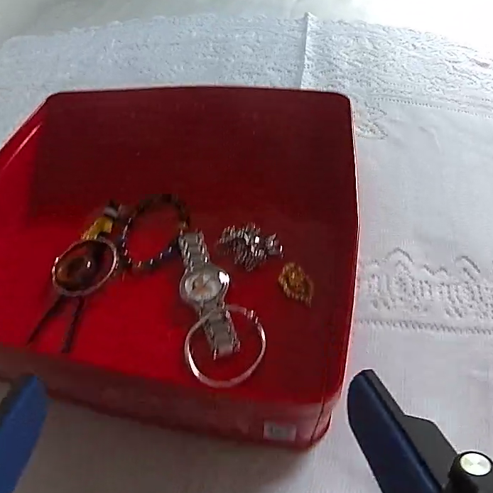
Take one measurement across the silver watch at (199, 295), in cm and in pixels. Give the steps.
Real span ~ 2.7 cm
Edge pixels: (182, 298), (226, 291)
Span in the image = sqrt((226 - 182)**2 + (298 - 291)**2) = 45 px
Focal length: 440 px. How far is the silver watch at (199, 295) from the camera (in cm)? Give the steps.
Distance from the camera = focal length * real span / span in the image = 440 * 2.7 / 45 = 26.4 cm
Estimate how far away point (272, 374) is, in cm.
23.0
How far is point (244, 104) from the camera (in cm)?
31.0
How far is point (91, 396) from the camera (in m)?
0.21
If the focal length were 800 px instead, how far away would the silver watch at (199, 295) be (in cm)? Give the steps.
Distance from the camera = focal length * real span / span in the image = 800 * 2.7 / 45 = 48.0 cm
